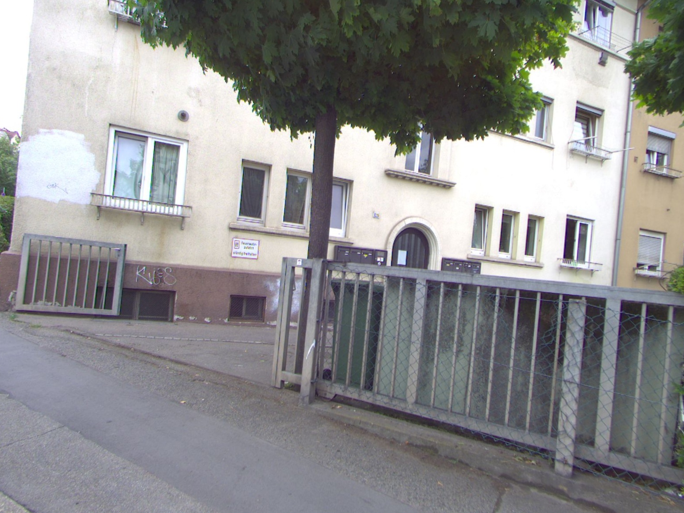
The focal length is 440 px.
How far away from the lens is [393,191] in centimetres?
929

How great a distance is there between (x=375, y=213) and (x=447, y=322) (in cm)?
583

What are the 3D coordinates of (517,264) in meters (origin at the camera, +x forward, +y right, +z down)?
(10.78, 4.35, 0.18)

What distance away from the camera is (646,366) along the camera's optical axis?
275 centimetres

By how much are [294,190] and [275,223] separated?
1.19m

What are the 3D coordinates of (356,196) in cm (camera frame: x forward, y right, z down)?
(895, 29, -118)

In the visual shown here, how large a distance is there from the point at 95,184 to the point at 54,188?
1.82ft

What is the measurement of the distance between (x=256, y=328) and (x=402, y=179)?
4.27 m

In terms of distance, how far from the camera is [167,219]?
746cm

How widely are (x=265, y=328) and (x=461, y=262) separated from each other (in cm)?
470

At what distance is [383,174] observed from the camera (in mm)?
9208

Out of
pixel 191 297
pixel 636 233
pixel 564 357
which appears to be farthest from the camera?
pixel 636 233

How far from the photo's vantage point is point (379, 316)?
4005 mm

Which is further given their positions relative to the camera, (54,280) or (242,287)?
(242,287)

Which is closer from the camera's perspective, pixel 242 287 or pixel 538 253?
pixel 242 287

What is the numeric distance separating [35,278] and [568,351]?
7096 millimetres

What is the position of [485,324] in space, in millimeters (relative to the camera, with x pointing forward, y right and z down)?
(3324, 1099, 498)

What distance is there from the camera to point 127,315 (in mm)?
7380

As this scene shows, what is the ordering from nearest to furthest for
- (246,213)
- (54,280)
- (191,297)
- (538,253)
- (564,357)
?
1. (564,357)
2. (54,280)
3. (191,297)
4. (246,213)
5. (538,253)

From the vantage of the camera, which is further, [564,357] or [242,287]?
[242,287]

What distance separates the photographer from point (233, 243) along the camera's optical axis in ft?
26.0

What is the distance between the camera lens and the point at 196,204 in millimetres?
7669

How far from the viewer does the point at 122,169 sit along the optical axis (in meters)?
7.35
